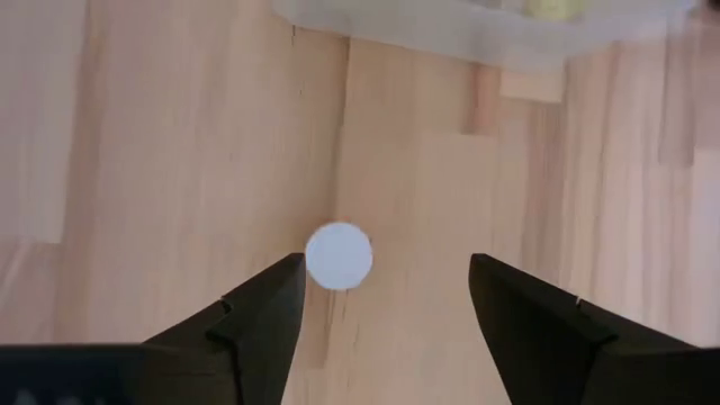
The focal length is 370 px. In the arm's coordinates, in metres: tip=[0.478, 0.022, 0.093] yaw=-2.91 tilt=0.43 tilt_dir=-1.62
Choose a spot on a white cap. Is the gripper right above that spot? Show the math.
White cap: pixel (339, 249)
Spot straight below the gripper: (372, 256)
Offset right in the image ≈ -0.014 m
Offset up in the image ≈ 0.003 m
Image right, in the arm's axes = (cos(yaw), sin(yaw)) = (cos(-2.91), sin(-2.91)) = (-0.973, -0.230)
Image up, in the arm's axes = (-sin(yaw), cos(yaw)) = (0.230, -0.973)
Move = offset right · image right + offset up · image up = -0.014 · (-0.973, -0.230) + 0.003 · (0.230, -0.973) = (0.014, 0.000) m
Goal = tip + move = (0.478, 0.022) + (0.014, 0.000) = (0.492, 0.022) m
Distance to move = √(0.014² + 0.000²) = 0.014 m
Lined up (within 0.02 m)? 0.014 < 0.02, so yes
